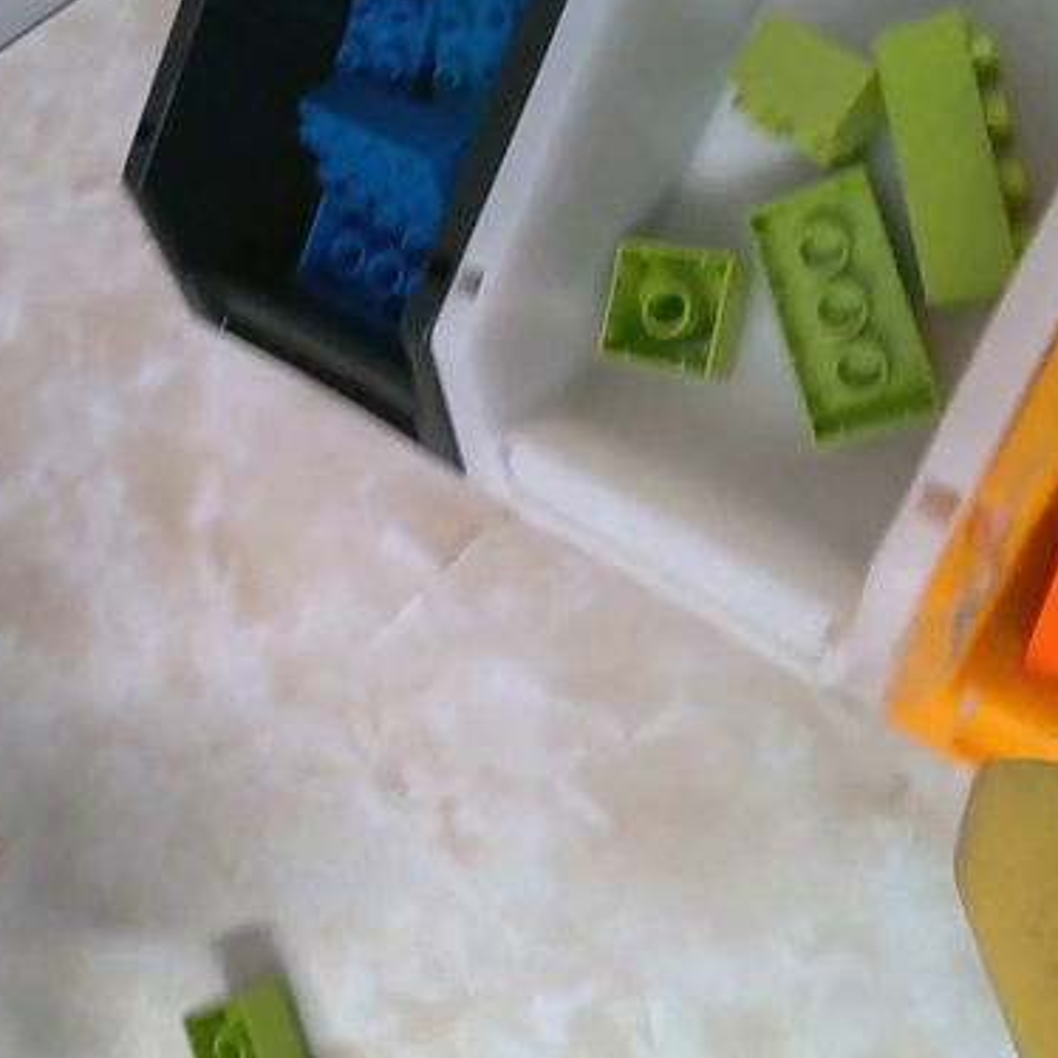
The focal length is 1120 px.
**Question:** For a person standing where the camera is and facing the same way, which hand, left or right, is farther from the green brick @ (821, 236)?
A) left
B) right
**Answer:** A)

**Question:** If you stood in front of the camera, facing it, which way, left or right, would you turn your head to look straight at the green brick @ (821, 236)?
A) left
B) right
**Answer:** A)

